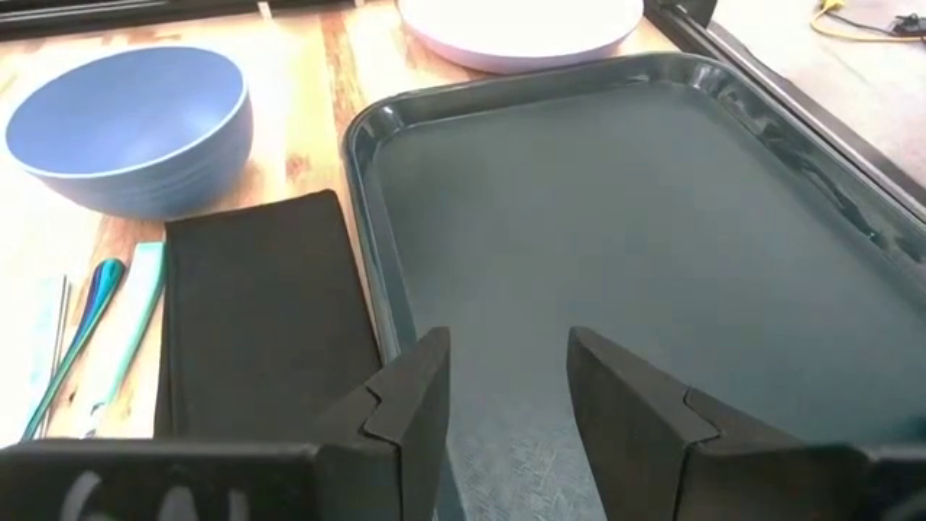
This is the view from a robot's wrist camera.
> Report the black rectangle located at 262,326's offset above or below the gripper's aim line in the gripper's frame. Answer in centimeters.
8.0 cm down
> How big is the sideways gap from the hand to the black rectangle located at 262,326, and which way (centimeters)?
13.4 cm left
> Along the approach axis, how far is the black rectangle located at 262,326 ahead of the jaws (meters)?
0.160 m
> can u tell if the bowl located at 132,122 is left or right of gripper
left
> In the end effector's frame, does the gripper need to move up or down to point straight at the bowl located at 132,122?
up
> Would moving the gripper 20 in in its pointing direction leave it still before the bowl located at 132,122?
no
